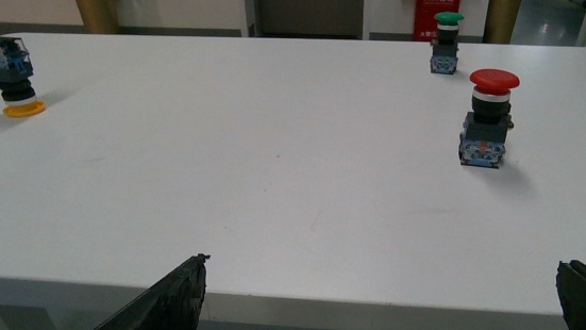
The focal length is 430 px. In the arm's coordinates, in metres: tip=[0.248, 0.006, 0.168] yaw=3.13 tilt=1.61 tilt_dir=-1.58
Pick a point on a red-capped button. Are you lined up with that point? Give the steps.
Red-capped button: at (489, 118)
Going straight down, the gripper lands: below the picture
Offset right in the picture ≈ 0.108 m
Offset up in the picture ≈ 0.245 m
Picture right, in the arm's axes = (cos(yaw), sin(yaw)) = (cos(3.13), sin(3.13)) = (-1.000, 0.012)
Picture up, in the arm's axes = (-sin(yaw), cos(yaw)) = (-0.012, -1.000)
Move = offset right × picture right + offset up × picture up = 0.108 × (-1.000, 0.012) + 0.245 × (-0.012, -1.000) = (-0.111, -0.244) m
Target = tip + move = (0.248, 0.006) + (-0.111, -0.244) = (0.137, -0.238) m
Distance to move = √((-0.111)² + (-0.244)²) = 0.268 m
Lined up (within 0.02 m)? 0.268 ≥ 0.02, so no
